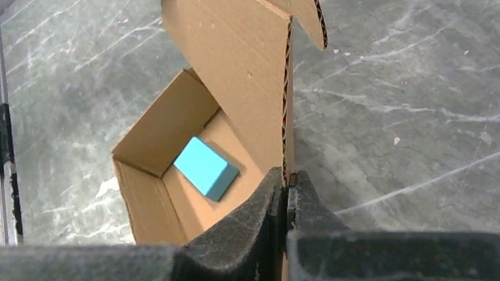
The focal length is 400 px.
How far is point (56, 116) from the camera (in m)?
0.467
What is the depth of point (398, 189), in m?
0.249
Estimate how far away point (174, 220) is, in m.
0.310
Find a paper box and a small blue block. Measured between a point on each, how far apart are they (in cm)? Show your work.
Paper box: pixel (231, 45), depth ~ 18.0 cm
Small blue block: pixel (204, 168), depth ~ 30.2 cm
Gap in the image plane ~ 8.1 cm
Depth gap = 30.2 - 18.0 = 12.2 cm
Total distance = sqrt(gap in the image plane**2 + depth gap**2) = sqrt(8.1**2 + 12.2**2) = 14.6 cm
